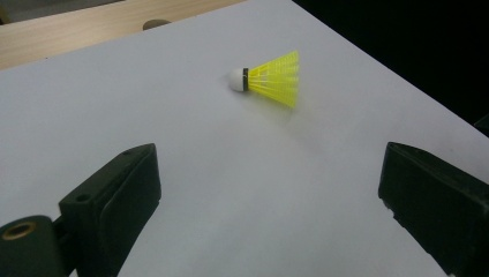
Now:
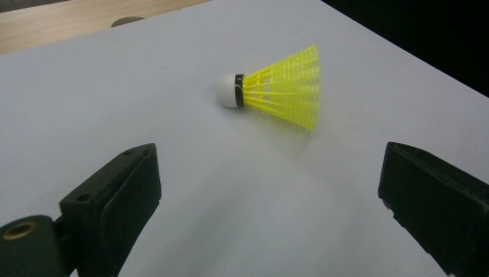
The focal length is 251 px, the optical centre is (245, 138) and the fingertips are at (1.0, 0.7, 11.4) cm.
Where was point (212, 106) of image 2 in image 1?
[224, 90]
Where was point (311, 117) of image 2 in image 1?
[293, 98]
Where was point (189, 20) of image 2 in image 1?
[205, 24]
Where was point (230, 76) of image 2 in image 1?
[239, 69]
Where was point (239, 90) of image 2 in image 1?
[245, 79]
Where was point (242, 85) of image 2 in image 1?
[248, 76]
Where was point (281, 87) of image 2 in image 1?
[274, 77]
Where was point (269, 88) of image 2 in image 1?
[266, 78]
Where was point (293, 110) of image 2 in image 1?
[281, 93]
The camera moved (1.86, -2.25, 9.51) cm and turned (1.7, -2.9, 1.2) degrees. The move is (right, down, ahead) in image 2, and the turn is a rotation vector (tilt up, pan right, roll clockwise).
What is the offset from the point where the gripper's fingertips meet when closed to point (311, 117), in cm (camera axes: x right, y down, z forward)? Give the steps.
In image 1: (293, 98)
Lens distortion: small
Without the rotation = (293, 98) rotated by (-1.7, 2.9, -1.2) degrees = (305, 104)
Shift in y = 104 − 117 = -13 px
Pixels from centre = 104 − 138 = -34 px
Depth = (focal length × move down − pixels from centre × move ahead) ÷ shift = (251 × (-2.25) − (-34) × 9.51) ÷ (-13) = (-564.75 − (-323.34)) ÷ (-13) = -241.41 ÷ (-13) = 18.6 cm
Right of the camera = (x − centre x) × depth ÷ focal length = (311 − 245) × 18.6 ÷ 251 = 4.9 cm
Down from the camera = (y − centre y) × depth ÷ focal length = (117 − 138) × 18.6 ÷ 251 = -1.6 cm
From the fingertips = (right, down, depth) − fingertips = (4.9, -1.6, 18.6) − (1.0, 0.7, 11.4) = (3.9, -2.3, 7.2) cm
Would closing now pinch that exact spot? no
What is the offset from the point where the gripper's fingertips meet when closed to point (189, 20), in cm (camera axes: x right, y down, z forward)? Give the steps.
In image 1: (205, 24)
Lens distortion: small
Without the rotation = (205, 24) rotated by (-1.7, 2.9, -1.2) degrees = (216, 34)
Shift in x = 216 − 189 = 27 px
Pixels from centre = 216 − 245 = -29 px
Depth = (focal length × move right − pixels from centre × move ahead) ÷ shift = (251 × 1.86 − (-29) × 9.51) ÷ 27 = (466.86 − (-275.79)) ÷ 27 = 742.65 ÷ 27 = 27.5 cm
Right of the camera ≈ -6.1 cm
Down from the camera ≈ -13.1 cm
From the fingertips = (right, down, depth) − fingertips = (-6.1, -13.1, 27.5) − (1.0, 0.7, 11.4) = (-7.1, -13.8, 16.1) cm
Would closing now pinch that exact spot? no
